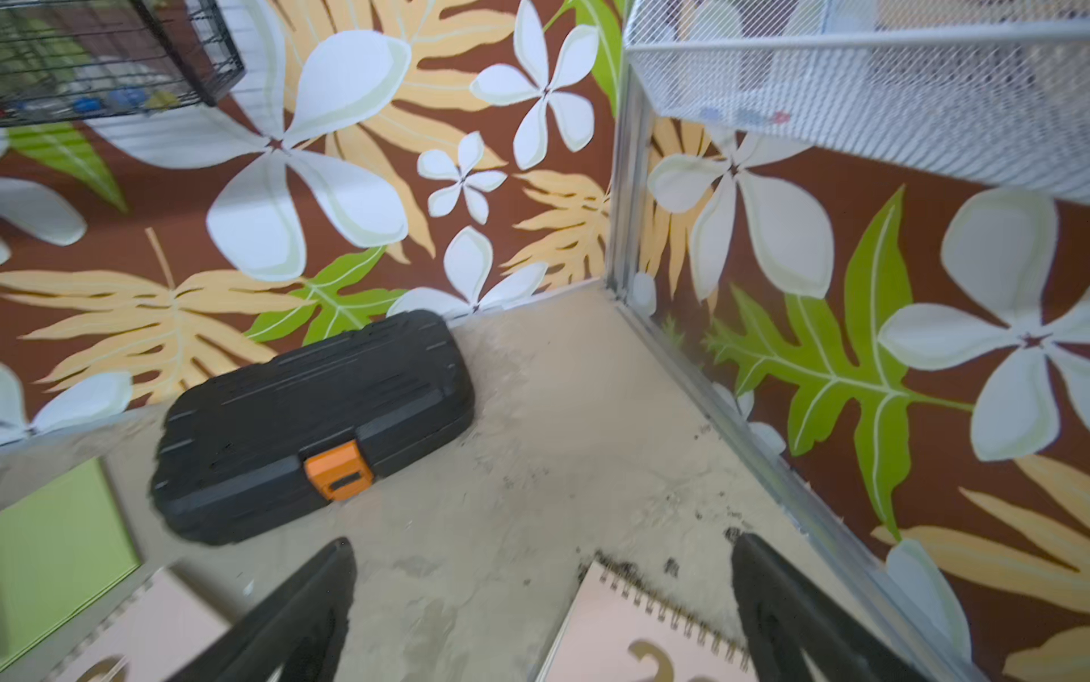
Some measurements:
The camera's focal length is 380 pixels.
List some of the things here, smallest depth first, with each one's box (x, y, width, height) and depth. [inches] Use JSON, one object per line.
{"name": "pink spiral notebook", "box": [537, 561, 220, 121], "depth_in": 10.3}
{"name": "pink spiral notebook", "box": [45, 568, 183, 114], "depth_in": 10.9}
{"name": "black plastic tool case", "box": [150, 311, 324, 233], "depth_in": 11.8}

